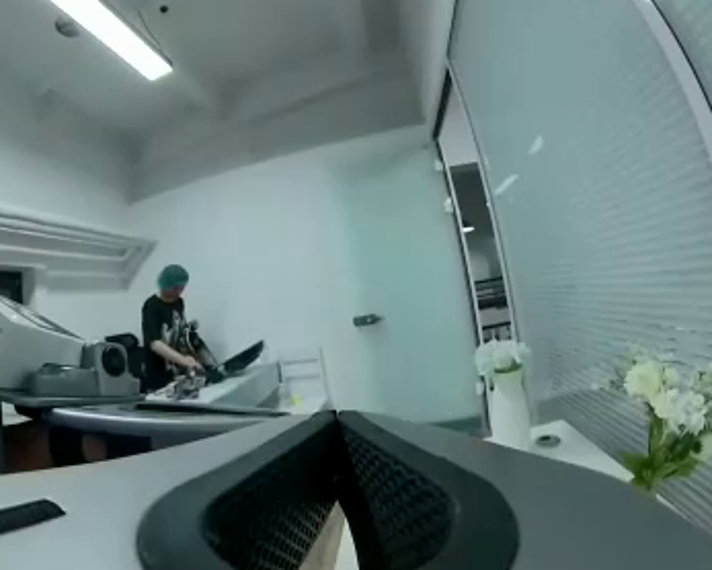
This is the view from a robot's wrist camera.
### Okay, pixel (138, 115) versus pixel (436, 62): which one's closer to the camera?
pixel (436, 62)

### How long would a straight line from pixel (206, 97) to pixel (364, 249) be? Use meters. Just the number.
2.04

### depth of pixel (150, 265) relative to pixel (206, 97), how much more
Use meters. Just the number.
0.38

